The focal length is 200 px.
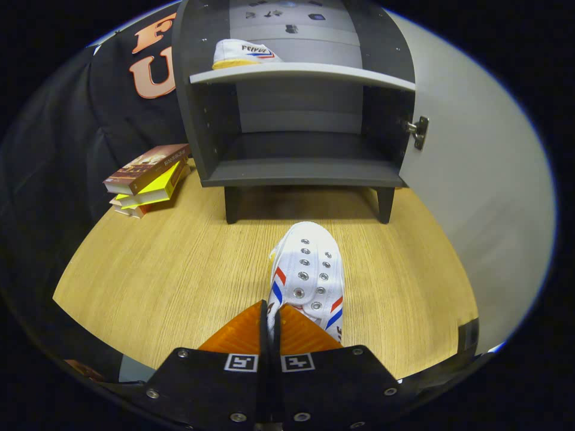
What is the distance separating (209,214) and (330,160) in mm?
272

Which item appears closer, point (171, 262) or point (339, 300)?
point (339, 300)

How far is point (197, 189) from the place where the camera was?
1.539 ft

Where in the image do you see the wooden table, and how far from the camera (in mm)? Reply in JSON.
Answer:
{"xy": [170, 281], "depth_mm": 267}

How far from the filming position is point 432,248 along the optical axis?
0.311m

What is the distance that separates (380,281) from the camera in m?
0.268

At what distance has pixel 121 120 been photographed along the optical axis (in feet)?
1.685

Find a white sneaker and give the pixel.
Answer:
(309, 272)

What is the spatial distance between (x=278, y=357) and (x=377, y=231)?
0.333 m

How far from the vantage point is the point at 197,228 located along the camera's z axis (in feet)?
1.182

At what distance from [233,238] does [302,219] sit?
0.447 feet

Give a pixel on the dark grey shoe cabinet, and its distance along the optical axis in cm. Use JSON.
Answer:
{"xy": [302, 173], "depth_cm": 29.1}

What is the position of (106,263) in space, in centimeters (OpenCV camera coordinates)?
(-40.1, 12.0, 28.3)

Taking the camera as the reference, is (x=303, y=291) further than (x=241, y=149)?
No

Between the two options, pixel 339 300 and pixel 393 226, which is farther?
pixel 393 226

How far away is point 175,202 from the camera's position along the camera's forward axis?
1.421ft

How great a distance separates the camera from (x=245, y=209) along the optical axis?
39.9 centimetres

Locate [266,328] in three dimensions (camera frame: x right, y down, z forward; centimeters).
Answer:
(-1.1, 7.9, 10.1)

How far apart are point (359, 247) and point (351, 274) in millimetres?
63

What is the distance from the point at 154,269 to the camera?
0.935 feet
